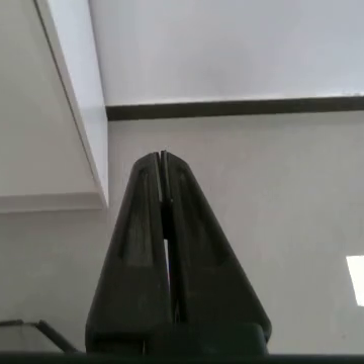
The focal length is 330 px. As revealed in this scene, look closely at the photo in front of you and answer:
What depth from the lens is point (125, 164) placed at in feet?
2.98

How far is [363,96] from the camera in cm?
102.4

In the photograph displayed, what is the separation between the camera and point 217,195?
3.006 ft

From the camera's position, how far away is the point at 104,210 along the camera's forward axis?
863 millimetres

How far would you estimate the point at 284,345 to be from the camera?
817mm

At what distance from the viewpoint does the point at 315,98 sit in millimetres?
1007
